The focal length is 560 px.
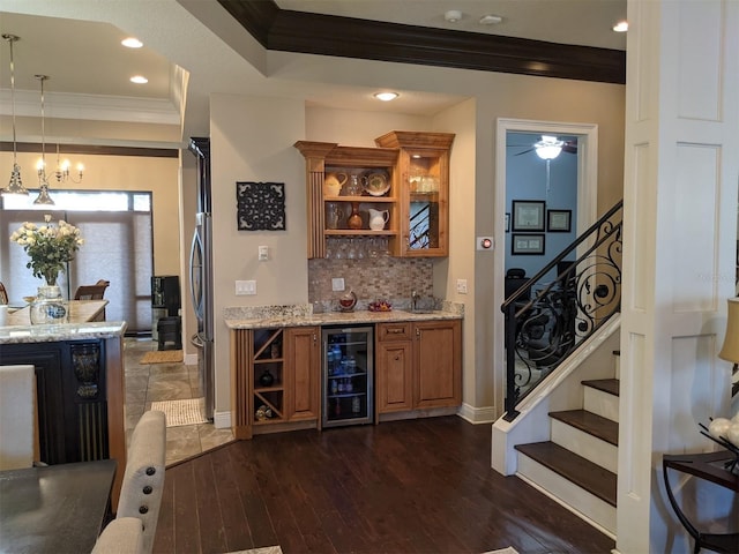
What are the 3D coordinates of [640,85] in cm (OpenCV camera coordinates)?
(122, -86, 251)

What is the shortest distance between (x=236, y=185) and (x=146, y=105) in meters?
3.32

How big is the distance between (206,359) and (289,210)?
1.51 metres

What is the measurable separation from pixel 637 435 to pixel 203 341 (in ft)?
11.8

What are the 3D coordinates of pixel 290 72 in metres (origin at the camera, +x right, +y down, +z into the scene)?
(-0.60, -1.55, 4.21)

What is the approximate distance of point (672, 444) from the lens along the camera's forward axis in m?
2.51

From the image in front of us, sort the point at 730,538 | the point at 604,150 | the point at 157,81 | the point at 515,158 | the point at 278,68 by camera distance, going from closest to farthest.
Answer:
the point at 730,538 < the point at 278,68 < the point at 604,150 < the point at 157,81 < the point at 515,158

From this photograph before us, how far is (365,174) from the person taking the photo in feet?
16.9

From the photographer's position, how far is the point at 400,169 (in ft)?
16.3

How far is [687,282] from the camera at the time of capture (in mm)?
2490

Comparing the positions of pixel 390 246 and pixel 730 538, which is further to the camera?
pixel 390 246

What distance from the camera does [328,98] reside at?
4.74 metres

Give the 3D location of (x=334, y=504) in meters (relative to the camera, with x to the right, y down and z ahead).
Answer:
(-0.21, 1.34, 3.27)

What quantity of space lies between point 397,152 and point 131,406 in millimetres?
3487

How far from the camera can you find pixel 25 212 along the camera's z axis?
8.82m

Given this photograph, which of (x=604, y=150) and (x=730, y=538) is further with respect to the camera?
(x=604, y=150)

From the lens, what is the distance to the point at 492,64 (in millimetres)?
4648

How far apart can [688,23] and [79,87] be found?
20.4ft

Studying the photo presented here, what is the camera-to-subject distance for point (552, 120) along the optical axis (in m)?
4.86

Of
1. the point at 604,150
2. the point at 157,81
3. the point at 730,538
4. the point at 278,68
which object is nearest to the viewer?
the point at 730,538

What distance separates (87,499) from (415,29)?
12.8ft

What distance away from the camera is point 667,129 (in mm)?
2410
